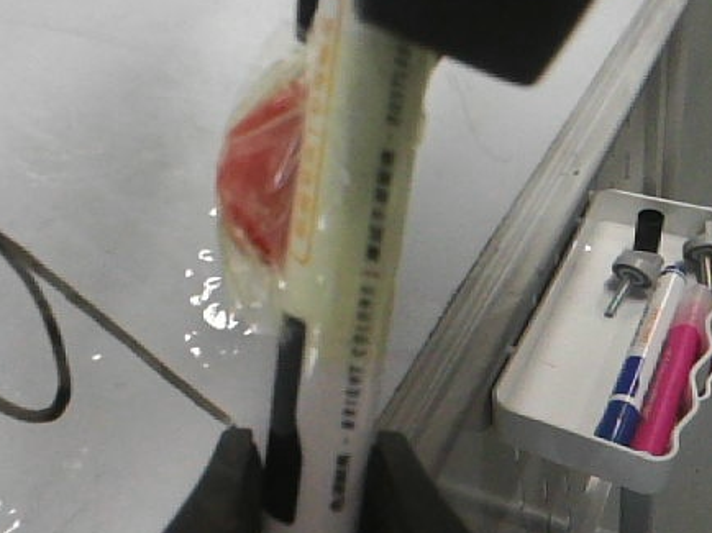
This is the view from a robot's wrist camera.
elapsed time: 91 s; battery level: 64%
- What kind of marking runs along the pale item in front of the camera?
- It has a line of small dark printed lettering running along its length.
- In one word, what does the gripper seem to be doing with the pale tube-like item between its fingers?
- Holding
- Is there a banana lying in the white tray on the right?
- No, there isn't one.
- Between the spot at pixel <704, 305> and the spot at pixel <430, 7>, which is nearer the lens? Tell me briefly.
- Looks like the spot at pixel <430, 7>.
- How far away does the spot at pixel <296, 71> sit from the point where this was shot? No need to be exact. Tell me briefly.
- 11 cm, roughly.
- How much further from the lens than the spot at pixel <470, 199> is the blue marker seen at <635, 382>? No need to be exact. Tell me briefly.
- About 15 cm.
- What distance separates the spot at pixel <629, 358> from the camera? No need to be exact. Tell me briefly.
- It's 43 cm away.
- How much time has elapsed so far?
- The elapsed time is 91 seconds.
